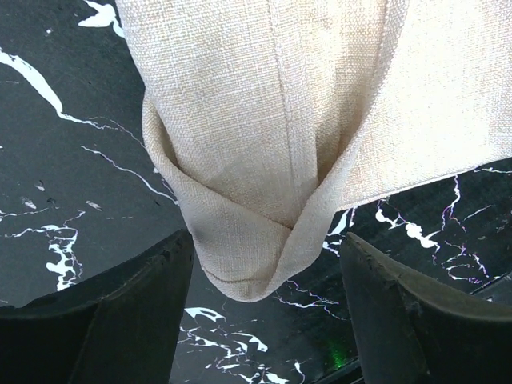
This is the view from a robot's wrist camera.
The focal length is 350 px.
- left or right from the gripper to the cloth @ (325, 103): right
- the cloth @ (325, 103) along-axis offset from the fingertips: 2.8cm
